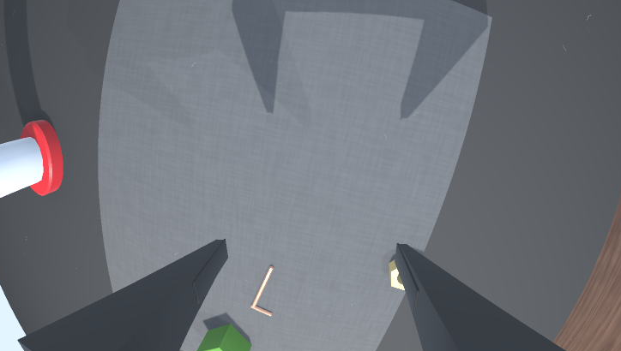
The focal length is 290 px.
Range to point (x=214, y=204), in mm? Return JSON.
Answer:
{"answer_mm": 229}
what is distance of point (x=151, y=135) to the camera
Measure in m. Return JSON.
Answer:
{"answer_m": 0.220}
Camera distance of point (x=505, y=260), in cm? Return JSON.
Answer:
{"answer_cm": 21.3}
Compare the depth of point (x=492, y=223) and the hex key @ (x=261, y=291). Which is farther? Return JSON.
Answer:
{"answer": "hex key @ (x=261, y=291)"}
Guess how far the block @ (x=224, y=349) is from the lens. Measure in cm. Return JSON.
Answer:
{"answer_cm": 23.4}
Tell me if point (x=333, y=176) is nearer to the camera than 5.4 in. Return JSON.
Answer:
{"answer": false}
